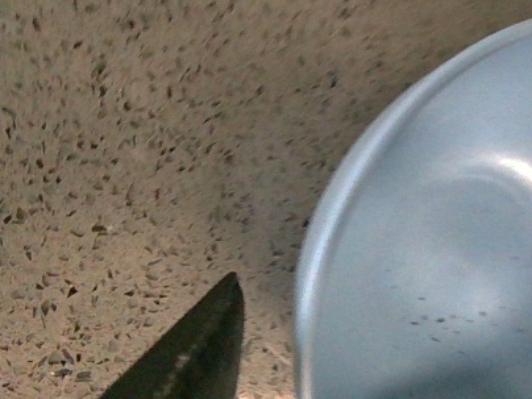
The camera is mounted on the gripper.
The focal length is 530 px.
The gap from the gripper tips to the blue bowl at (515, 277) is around 3 in.
